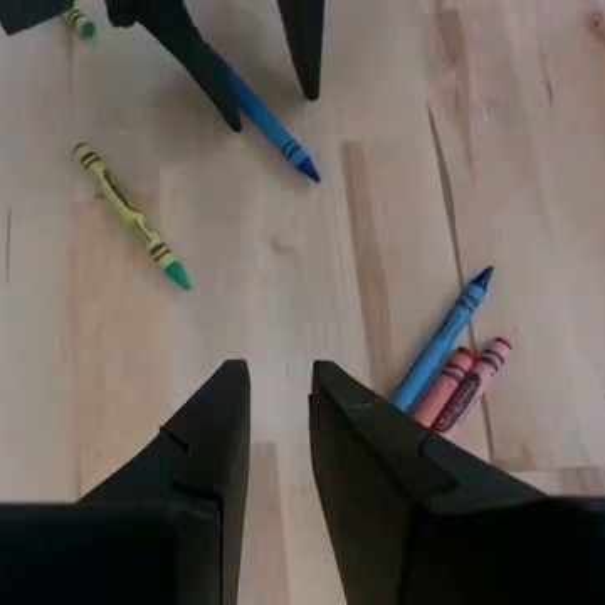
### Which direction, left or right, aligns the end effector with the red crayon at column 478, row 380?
right

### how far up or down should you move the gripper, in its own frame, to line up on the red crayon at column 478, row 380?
down 0.054 m

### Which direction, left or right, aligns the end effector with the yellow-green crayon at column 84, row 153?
left

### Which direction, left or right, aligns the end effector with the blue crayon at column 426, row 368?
right

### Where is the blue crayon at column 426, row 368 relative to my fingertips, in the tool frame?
right 0.068 m / down 0.051 m / forward 0.107 m

